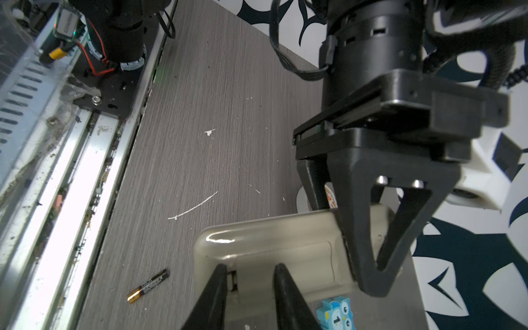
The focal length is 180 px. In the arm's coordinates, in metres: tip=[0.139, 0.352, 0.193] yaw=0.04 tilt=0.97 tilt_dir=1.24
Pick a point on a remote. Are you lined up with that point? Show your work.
Remote: at (233, 280)
Going straight down, the gripper lands at: (247, 272)
Offset right in the image ≈ -0.005 m
Offset up in the image ≈ -0.004 m
Image right, in the arm's axes = (cos(yaw), sin(yaw)) = (cos(0.04), sin(0.04)) = (0.999, 0.040)
Image up, in the arm's axes = (-sin(yaw), cos(yaw)) = (-0.040, 0.999)
Move = offset right · image right + offset up · image up = -0.005 · (0.999, 0.040) + (-0.004) · (-0.040, 0.999) = (-0.005, -0.004) m
Goal = tip + move = (0.139, 0.352) + (-0.005, -0.004) = (0.134, 0.348) m
Distance to move = √((-0.005)² + (-0.004)²) = 0.006 m
Lined up (within 0.02 m)? 0.006 < 0.02, so yes
